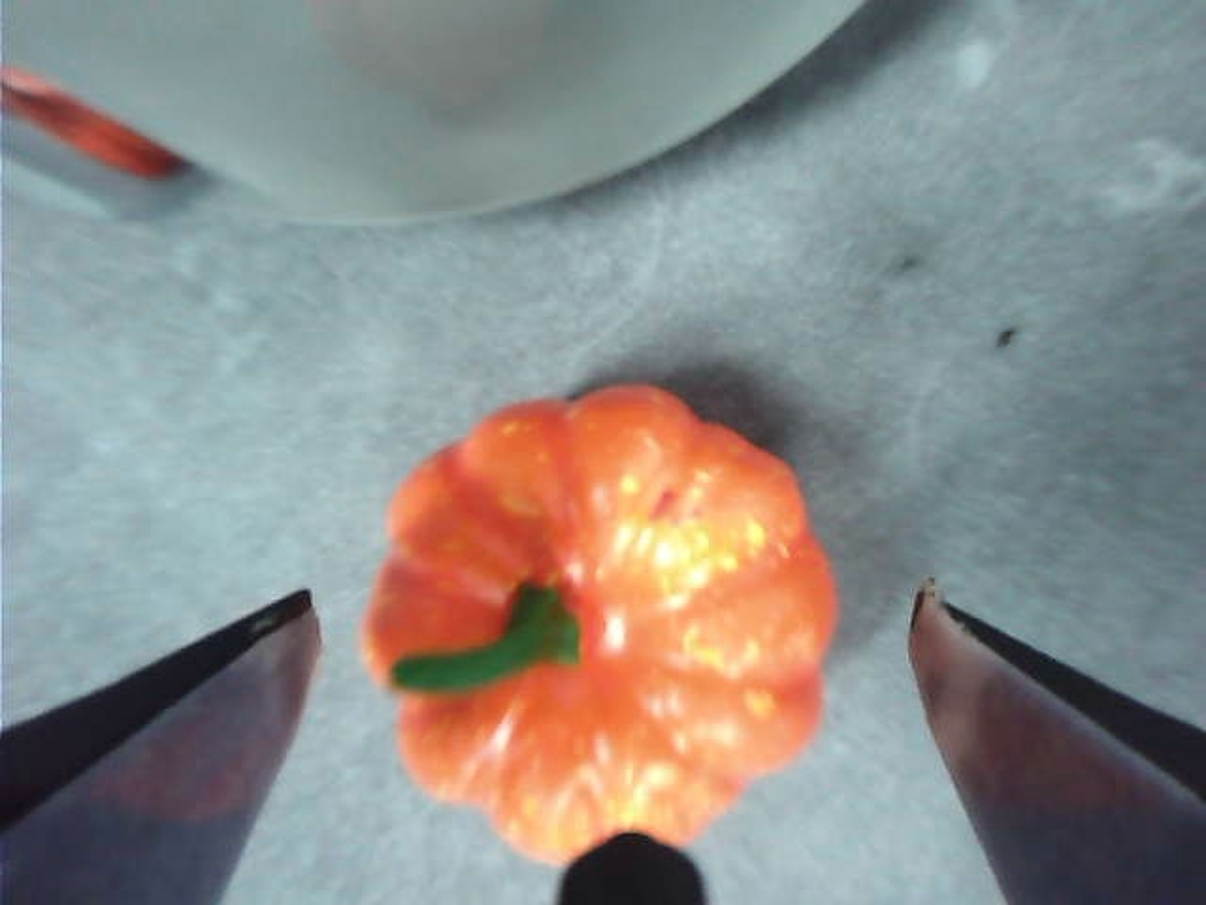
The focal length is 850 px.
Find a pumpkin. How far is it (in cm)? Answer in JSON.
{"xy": [603, 613], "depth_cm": 13.7}
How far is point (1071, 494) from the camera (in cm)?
17.6
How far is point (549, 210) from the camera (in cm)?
18.6
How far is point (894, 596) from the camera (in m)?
0.18
